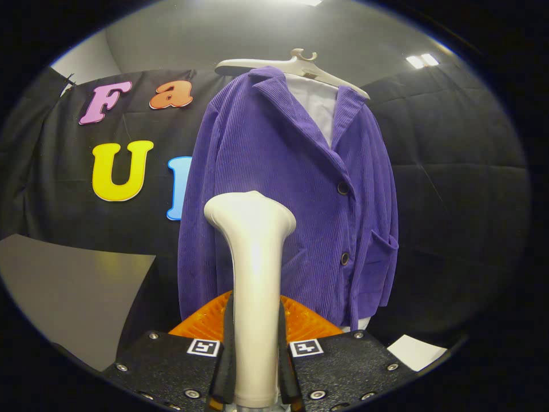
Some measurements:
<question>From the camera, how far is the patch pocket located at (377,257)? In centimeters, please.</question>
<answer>27.7</answer>
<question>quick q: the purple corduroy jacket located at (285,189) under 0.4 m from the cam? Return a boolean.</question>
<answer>true</answer>
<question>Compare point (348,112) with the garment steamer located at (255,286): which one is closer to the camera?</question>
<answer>garment steamer located at (255,286)</answer>
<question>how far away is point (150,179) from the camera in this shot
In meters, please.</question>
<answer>0.653</answer>
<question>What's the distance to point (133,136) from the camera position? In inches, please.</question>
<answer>23.9</answer>
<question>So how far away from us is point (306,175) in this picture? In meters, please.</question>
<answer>0.262</answer>
